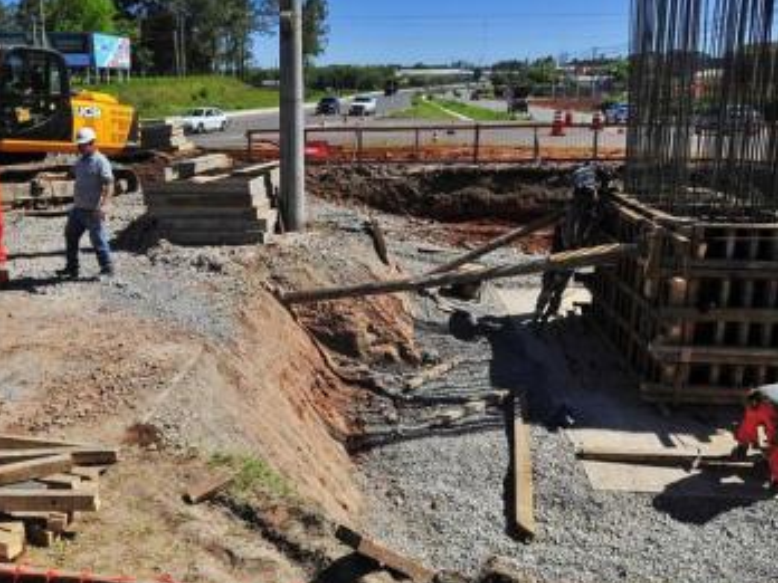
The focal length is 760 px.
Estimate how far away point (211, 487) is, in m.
5.100
